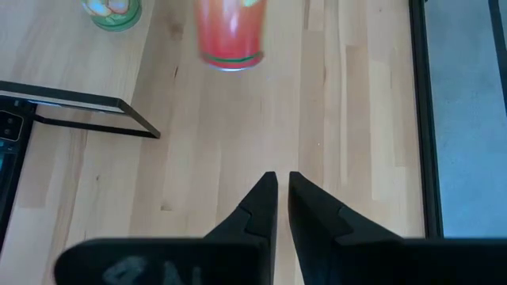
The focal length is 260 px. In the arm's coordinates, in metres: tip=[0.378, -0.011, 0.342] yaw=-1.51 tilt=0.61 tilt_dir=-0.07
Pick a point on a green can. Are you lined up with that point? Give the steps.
Green can: at (115, 14)
Going straight down, the gripper lands at: (239, 200)
Gap right in the image ≈ -0.165 m
Gap up in the image ≈ 0.216 m
Image right, in the arm's axes = (cos(yaw), sin(yaw)) = (cos(-1.51), sin(-1.51)) = (0.061, -0.998)
Image up, in the arm's axes = (-sin(yaw), cos(yaw)) = (0.998, 0.061)
Move = gap right * image right + gap up * image up = -0.165 * (0.061, -0.998) + 0.216 * (0.998, 0.061) = (0.206, 0.178) m
New position = tip + move = (0.378, -0.011) + (0.206, 0.178) = (0.584, 0.167) m
Length of the move = sqrt(0.206^2 + 0.178^2) = 0.272 m
Lined up (within 0.02 m)? 0.272 >= 0.02, so no
